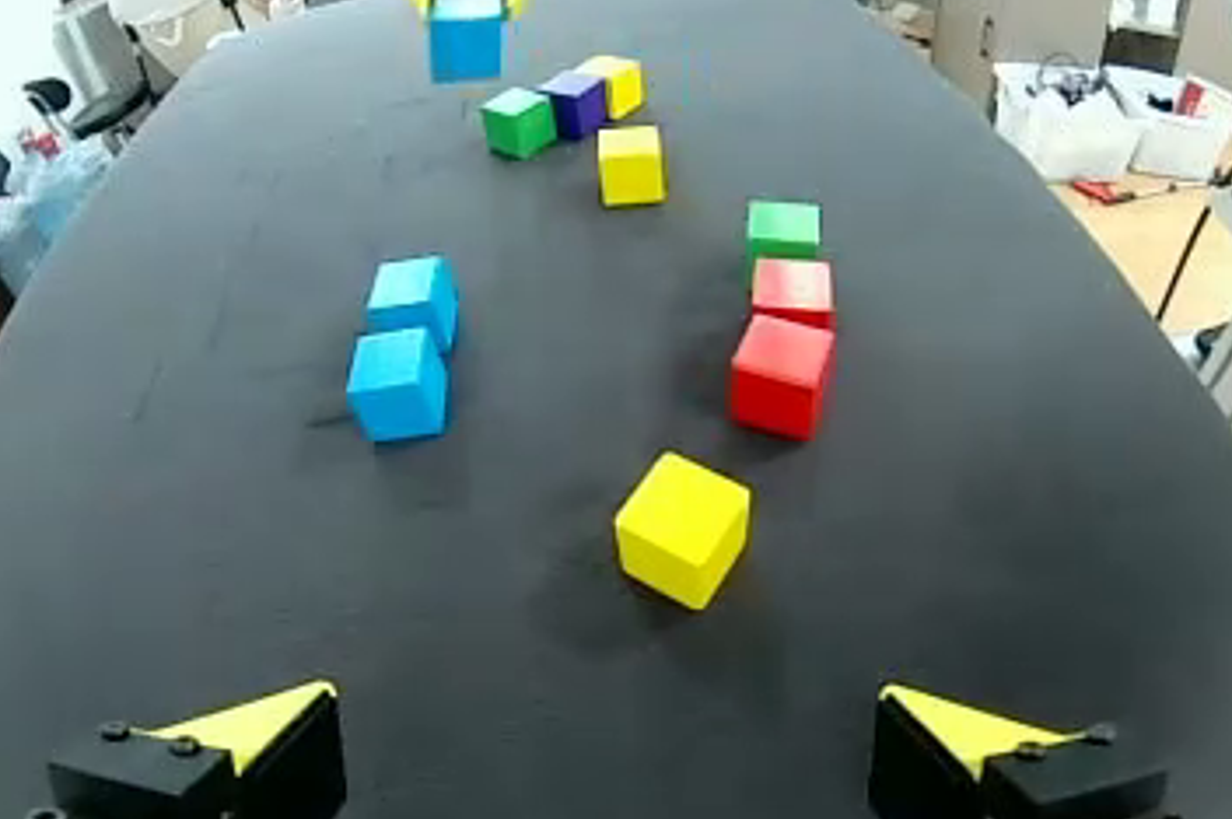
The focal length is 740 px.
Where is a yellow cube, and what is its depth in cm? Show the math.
Position in the image: (684, 526)
Edge pixels: (650, 587), (712, 473)
Size in the image = √((712 - 650)² + (587 - 473)²) = 130 px
True size ≈ 4.0 cm
Distance = focal length · true size / size in the image = 740 · 4.0 / 130 = 22.8 cm
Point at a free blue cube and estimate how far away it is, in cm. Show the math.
Position in the image: (397, 386)
Edge pixels: (390, 333), (405, 437)
Size in the image = √((405 - 390)² + (437 - 333)²) = 105 px
True size ≈ 4.1 cm
Distance = focal length · true size / size in the image = 740 · 4.1 / 105 = 28.9 cm
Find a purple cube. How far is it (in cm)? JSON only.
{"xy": [575, 96], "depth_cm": 39.6}
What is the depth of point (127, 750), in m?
0.068
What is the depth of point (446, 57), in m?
0.280
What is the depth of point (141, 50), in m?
1.680
